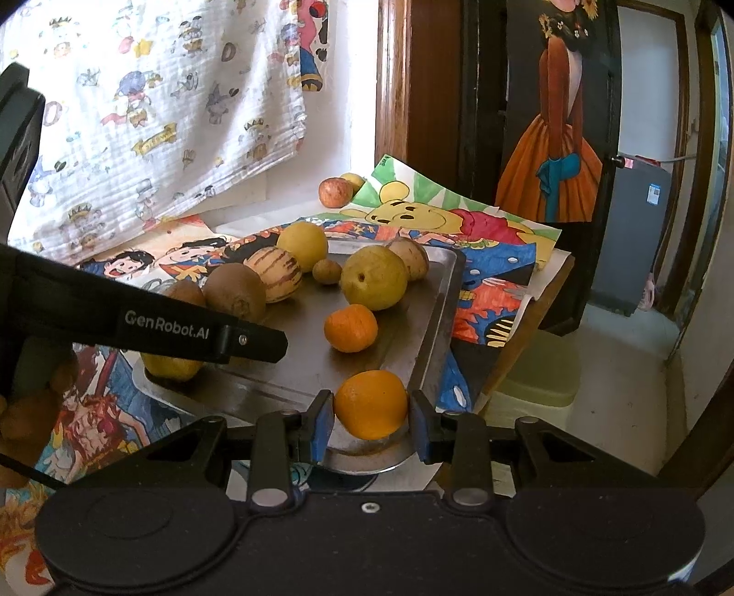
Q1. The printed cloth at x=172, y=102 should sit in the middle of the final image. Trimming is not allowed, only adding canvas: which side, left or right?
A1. left

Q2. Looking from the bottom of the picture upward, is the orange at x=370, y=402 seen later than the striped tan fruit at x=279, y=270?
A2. no

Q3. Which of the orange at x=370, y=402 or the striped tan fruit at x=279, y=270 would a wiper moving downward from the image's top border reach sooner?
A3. the striped tan fruit

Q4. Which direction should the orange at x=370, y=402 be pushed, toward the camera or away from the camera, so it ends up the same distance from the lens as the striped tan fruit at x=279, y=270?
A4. away from the camera

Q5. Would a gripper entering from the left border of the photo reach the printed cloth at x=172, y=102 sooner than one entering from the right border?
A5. yes

